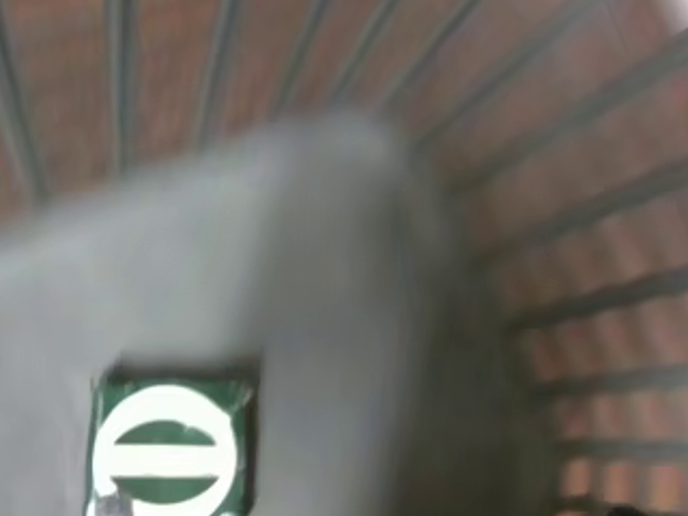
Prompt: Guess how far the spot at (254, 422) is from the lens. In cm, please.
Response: Around 30.5cm.

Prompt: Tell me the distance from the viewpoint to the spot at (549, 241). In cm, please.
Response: 30.4cm from the camera.

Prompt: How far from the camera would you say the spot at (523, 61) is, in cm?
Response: The spot at (523, 61) sits about 28.3cm away.

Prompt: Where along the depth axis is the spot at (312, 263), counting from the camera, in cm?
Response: The spot at (312, 263) sits about 33.0cm away.

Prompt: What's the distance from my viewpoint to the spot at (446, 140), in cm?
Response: 33.6cm or so.

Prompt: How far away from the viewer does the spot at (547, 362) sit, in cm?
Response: Close to 32.5cm.

